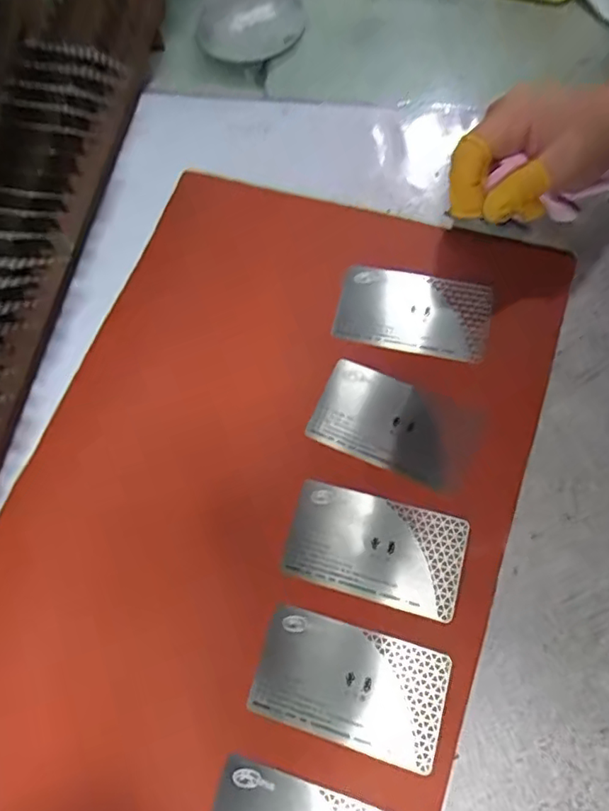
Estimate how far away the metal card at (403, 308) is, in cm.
32.5
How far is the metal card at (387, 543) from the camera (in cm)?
28.2
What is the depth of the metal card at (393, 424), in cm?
30.2
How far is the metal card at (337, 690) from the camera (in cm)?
26.2
